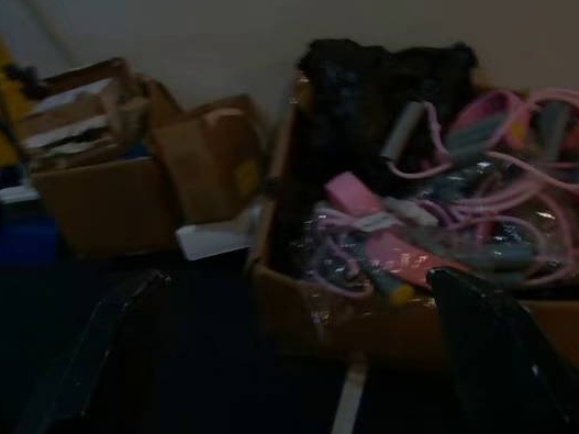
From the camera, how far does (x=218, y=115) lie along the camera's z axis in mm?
853

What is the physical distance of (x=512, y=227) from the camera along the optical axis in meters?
0.58

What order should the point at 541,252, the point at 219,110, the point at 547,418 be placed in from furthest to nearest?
the point at 219,110, the point at 541,252, the point at 547,418

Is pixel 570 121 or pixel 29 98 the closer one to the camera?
pixel 570 121

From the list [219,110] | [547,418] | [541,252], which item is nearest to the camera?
[547,418]

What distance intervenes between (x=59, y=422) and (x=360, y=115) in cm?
66.6

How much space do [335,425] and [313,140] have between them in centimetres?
49.3

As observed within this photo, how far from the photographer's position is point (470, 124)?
0.64 meters

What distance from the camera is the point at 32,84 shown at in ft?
2.97

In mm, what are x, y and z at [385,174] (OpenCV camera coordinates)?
(142, -64, 676)

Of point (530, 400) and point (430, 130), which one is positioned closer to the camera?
point (530, 400)

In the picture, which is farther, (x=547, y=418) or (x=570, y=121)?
(x=570, y=121)

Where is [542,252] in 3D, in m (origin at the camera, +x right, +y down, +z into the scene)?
(0.306, 0.043, 0.555)

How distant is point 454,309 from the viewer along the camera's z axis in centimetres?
9.9

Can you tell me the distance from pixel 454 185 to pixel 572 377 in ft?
1.96

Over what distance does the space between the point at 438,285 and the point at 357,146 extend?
596mm

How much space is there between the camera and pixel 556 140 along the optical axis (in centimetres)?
62.0

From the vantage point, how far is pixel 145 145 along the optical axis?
0.88 m

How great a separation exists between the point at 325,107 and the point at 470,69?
24.8cm

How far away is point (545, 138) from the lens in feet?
2.05

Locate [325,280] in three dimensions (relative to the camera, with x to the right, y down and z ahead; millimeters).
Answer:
(44, 78, 555)

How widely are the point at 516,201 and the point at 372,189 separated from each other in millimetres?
197

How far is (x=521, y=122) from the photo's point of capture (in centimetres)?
59.8
